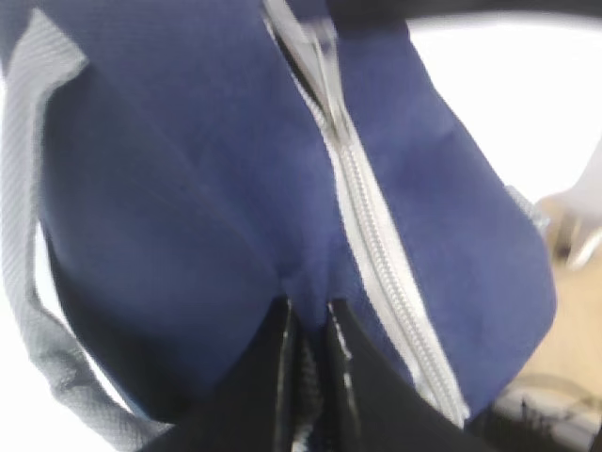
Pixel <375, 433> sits 6.4 centimeters from the camera.
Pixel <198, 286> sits 12.4 centimeters from the camera.
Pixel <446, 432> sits 6.5 centimeters from the camera.
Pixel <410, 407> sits 7.2 centimeters from the camera.
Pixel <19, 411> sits 27.0 centimeters from the camera.
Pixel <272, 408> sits 7.1 centimeters from the camera.
